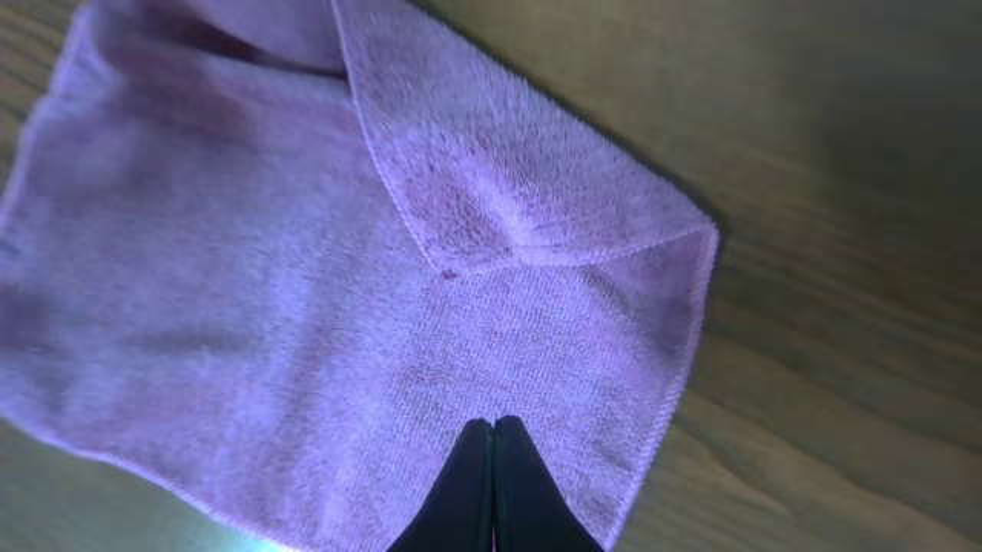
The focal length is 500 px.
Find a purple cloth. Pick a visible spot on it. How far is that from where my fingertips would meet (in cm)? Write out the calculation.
Where the fingertips would meet: pixel (485, 456), depth ≈ 9.5 cm
Purple cloth: pixel (342, 258), depth ≈ 21.2 cm
Ahead = object depth - fingertip depth = 21.2 - 9.5 = 11.7 cm
Right of the fingertips ≈ -6.1 cm
Down from the fingertips ≈ -4.1 cm
Total distance = sqrt(ahead^2 + right^2 + down^2) = sqrt(11.7^2 + (-6.1)^2 + (-4.1)^2) = 13.8 cm
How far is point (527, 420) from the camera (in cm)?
19.5
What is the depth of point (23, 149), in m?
0.238
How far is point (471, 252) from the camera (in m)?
0.201
